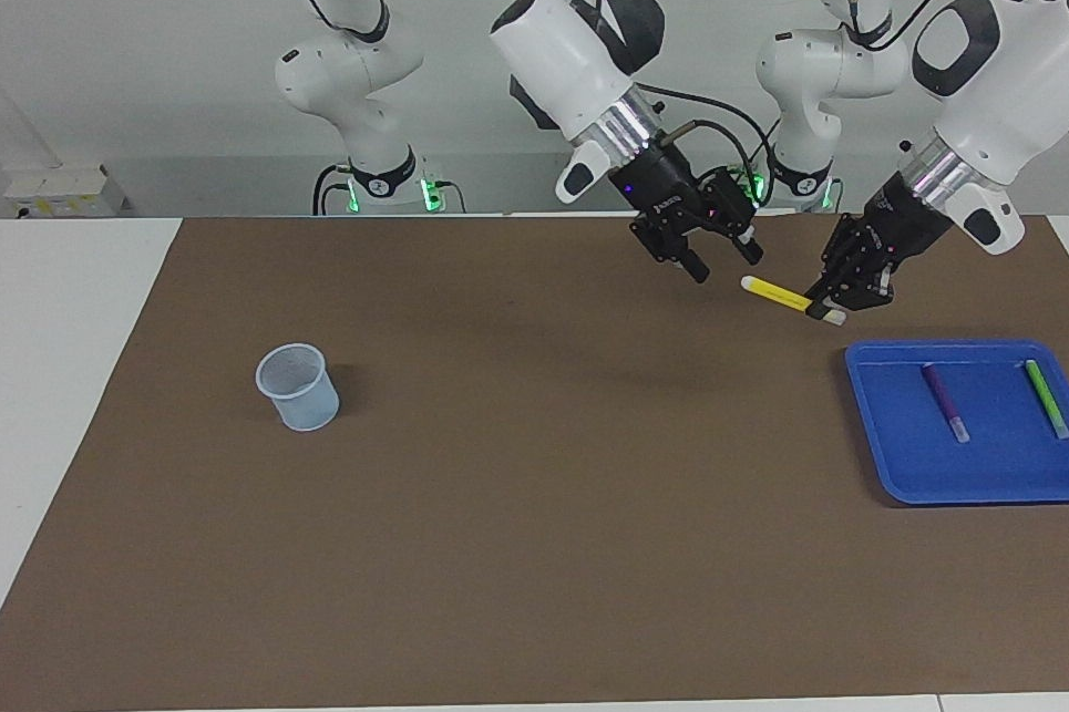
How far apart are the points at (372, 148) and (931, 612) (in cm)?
113.6
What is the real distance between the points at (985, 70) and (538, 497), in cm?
69.4
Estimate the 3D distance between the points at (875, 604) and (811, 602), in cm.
8.0
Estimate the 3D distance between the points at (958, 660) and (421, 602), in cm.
65.3
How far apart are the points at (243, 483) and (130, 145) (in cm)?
138.3
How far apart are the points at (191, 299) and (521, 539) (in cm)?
69.0
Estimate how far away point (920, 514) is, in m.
0.92
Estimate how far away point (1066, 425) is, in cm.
99.0
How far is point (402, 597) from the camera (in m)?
0.85
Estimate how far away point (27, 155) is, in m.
1.81
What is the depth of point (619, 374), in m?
1.04
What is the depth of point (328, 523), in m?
0.90
